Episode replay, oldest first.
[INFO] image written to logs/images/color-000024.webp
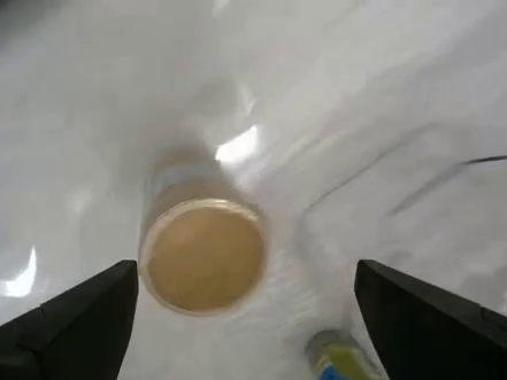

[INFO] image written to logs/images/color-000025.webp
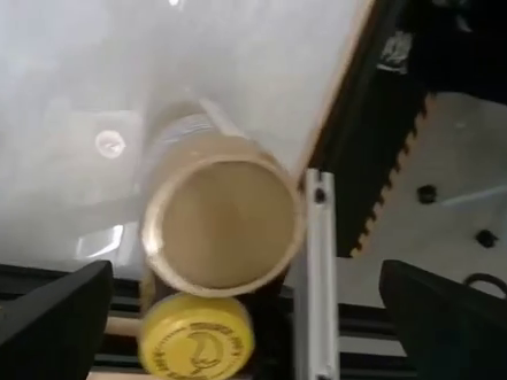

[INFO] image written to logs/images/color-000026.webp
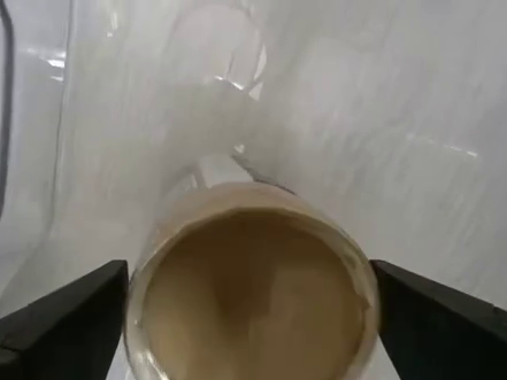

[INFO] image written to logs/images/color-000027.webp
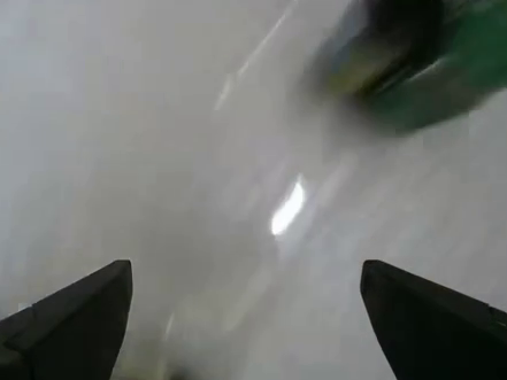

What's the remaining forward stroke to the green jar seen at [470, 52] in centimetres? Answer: 9.0 centimeters
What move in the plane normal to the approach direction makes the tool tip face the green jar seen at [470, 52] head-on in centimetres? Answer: right by 10.9 centimeters, then up by 6.6 centimeters
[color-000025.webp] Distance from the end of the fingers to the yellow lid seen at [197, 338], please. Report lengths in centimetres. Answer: 5.7 centimeters
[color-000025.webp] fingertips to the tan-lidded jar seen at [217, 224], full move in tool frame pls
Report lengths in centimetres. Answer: left by 0.9 centimeters, then up by 0.7 centimeters, then forward by 2.3 centimeters
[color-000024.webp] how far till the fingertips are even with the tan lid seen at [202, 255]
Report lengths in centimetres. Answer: 4.9 centimeters
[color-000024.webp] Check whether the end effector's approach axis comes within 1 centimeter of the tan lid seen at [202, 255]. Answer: no
